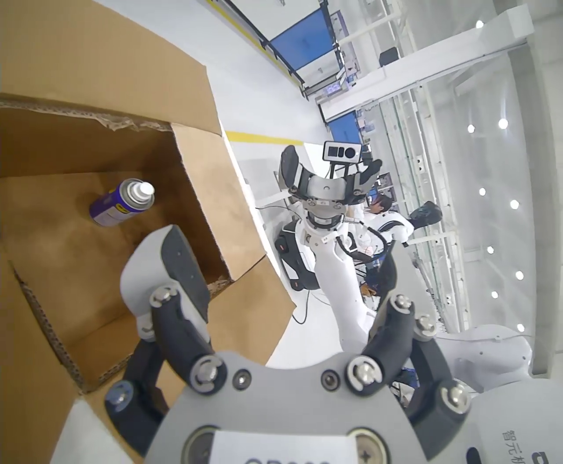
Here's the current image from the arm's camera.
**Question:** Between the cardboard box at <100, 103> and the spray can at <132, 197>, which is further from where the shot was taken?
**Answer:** The spray can

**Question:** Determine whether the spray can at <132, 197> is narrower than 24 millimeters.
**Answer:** No

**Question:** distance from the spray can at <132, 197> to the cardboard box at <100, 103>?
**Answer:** 106 millimeters

